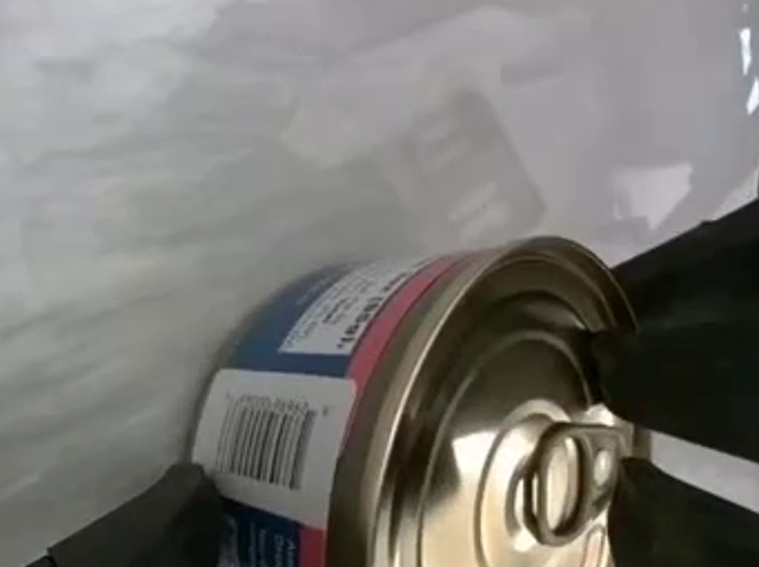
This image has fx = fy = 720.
Input: Estimate the gripper-frame move that brings the fingertips to the can.
Output: Left by 0.001 meters, up by 0.013 meters and back by 0.009 meters
